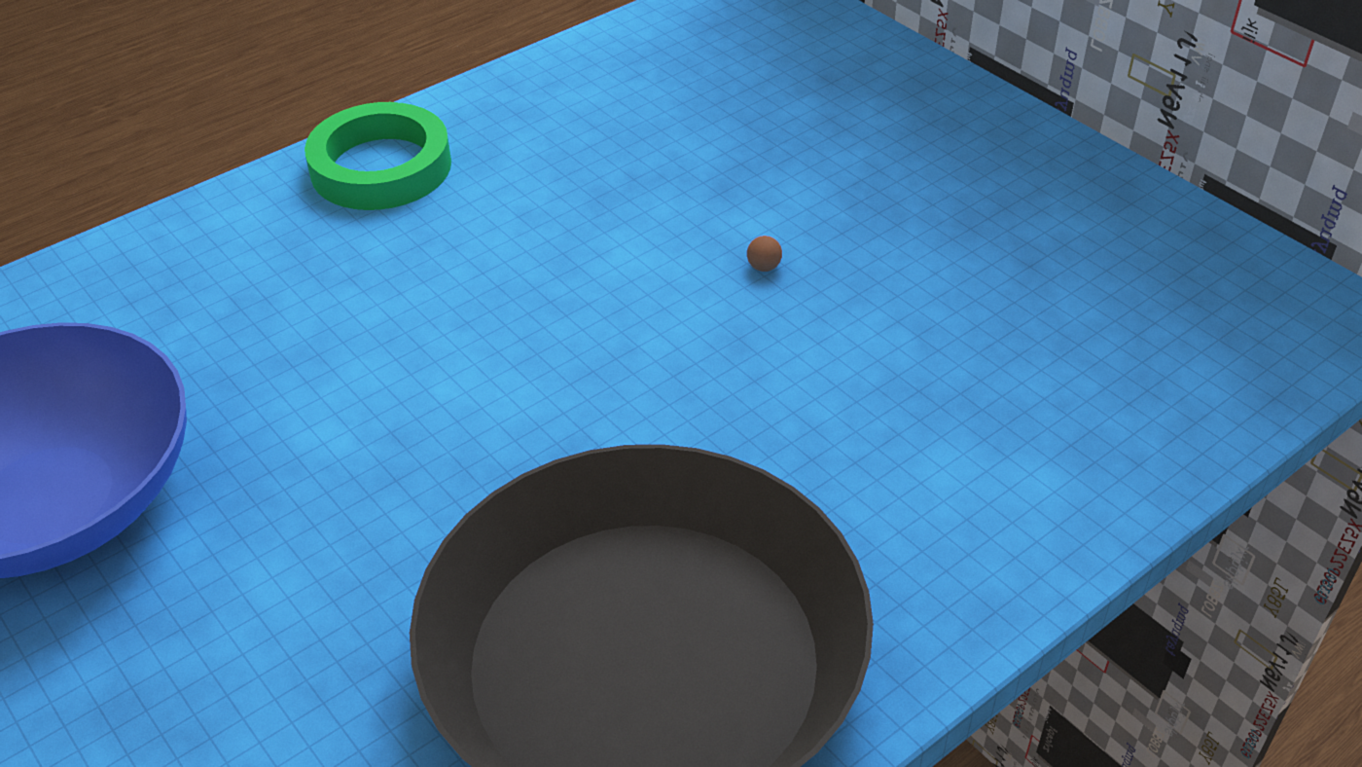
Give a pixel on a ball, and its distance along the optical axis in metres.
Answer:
(764, 253), 0.996 metres

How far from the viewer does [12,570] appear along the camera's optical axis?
0.779m

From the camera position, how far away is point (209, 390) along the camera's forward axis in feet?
3.073

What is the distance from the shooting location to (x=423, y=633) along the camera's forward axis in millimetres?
748

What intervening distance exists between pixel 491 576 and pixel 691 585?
112 mm

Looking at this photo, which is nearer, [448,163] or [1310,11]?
[1310,11]

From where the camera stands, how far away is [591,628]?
2.598ft

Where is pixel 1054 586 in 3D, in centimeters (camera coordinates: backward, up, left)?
(-81.3, -11.4, -21.1)

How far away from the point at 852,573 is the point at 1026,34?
56.3 cm

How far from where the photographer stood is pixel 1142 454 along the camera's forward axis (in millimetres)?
884

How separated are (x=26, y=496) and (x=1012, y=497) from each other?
23.31 inches

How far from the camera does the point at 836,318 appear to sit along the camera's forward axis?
3.207 ft

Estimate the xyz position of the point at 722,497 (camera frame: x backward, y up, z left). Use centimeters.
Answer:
(-83.1, -6.6, -2.4)

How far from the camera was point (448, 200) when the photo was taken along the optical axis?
1.080 m

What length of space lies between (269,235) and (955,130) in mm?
531

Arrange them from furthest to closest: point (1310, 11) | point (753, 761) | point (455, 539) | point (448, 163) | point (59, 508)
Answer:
point (448, 163), point (1310, 11), point (59, 508), point (455, 539), point (753, 761)

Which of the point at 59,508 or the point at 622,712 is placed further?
the point at 59,508

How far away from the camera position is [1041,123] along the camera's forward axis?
114.0cm
